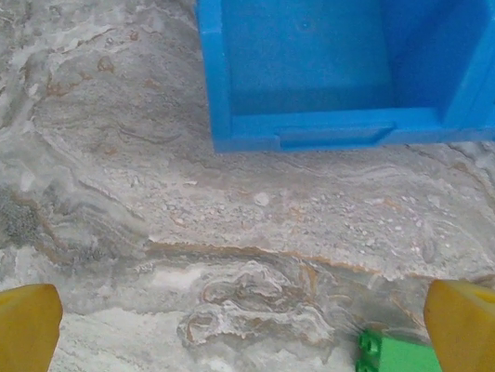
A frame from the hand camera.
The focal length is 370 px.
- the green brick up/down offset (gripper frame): 121mm down
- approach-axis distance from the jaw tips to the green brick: 72mm
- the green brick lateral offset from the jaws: 88mm to the right
